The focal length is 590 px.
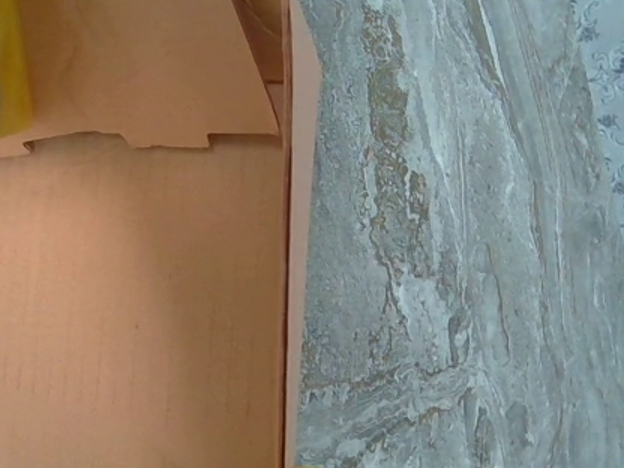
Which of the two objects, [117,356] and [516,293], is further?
[516,293]

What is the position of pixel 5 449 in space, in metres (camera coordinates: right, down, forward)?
(-0.068, 0.048, 0.122)

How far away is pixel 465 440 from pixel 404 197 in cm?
13.0

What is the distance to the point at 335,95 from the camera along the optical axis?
24.4 cm

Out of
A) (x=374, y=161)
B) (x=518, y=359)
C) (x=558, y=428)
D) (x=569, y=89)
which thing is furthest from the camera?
(x=569, y=89)

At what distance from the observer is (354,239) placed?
9.73 inches

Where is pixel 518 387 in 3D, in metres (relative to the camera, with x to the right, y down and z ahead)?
(0.117, 0.088, 0.335)

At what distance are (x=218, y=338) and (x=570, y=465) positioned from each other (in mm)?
343

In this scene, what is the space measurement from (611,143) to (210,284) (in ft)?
1.351

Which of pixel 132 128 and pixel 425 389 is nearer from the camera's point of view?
pixel 132 128

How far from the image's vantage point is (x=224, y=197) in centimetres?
12.3

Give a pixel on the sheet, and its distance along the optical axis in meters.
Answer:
(77, 371), 0.122 meters

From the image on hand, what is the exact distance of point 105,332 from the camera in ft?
0.403

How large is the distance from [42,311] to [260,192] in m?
0.055

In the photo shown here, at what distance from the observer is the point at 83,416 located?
0.120 m

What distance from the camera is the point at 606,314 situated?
42.2cm

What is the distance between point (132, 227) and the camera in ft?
0.409

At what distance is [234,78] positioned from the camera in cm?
10.6
